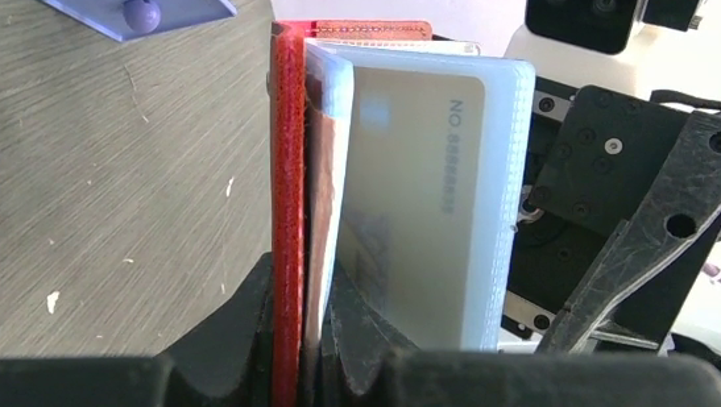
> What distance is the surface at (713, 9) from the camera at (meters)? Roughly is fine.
0.67
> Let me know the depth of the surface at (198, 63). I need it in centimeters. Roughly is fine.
44
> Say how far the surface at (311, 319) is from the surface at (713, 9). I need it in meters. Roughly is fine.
0.74
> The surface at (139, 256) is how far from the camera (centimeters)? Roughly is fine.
32
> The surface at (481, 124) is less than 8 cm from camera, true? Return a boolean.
False
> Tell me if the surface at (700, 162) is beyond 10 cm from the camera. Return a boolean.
True
